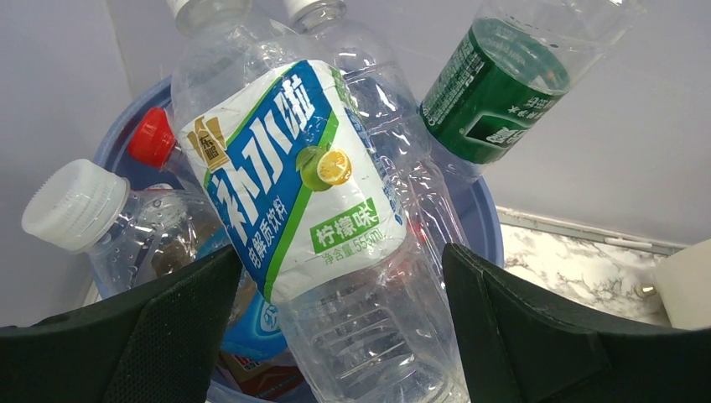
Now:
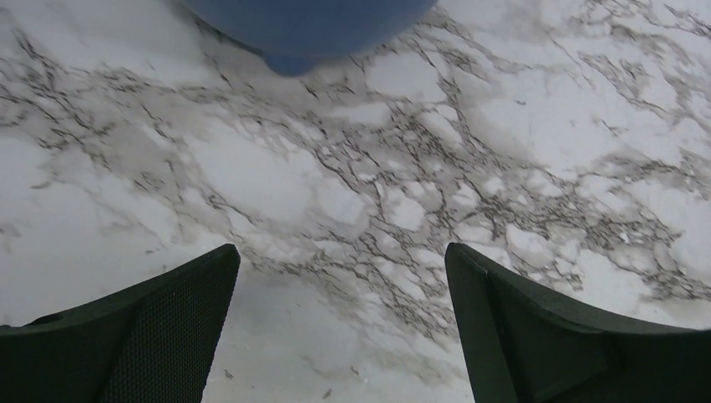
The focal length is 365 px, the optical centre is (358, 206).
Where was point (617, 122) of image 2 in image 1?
hidden
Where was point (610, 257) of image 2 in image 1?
out of view
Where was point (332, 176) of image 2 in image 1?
out of view
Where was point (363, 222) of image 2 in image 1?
out of view
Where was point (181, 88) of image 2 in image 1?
out of view
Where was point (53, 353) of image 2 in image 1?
on the gripper
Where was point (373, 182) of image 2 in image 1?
out of view
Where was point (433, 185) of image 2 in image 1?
out of view
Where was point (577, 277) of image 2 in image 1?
out of view
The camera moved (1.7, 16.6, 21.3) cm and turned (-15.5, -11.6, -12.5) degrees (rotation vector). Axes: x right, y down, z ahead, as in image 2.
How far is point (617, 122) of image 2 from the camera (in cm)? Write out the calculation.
Match in image 1: hidden, so can't triangulate
Estimated depth ≈ 29.2 cm
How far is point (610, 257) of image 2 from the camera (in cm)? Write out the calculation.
Match in image 1: out of view, so can't triangulate
Estimated depth ≈ 26.4 cm
